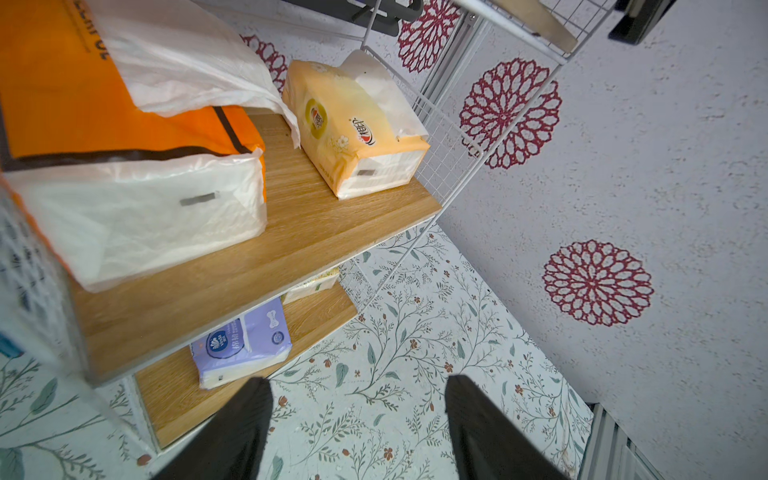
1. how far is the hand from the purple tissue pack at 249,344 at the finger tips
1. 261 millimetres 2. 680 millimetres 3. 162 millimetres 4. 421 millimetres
1. 261 millimetres
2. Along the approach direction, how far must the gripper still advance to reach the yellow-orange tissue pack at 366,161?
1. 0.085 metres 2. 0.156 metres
2. 0.156 metres
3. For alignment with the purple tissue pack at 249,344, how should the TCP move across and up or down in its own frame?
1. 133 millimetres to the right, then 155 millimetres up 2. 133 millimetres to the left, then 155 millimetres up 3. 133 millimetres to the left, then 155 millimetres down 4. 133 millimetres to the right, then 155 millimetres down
3. 133 millimetres to the left, then 155 millimetres down
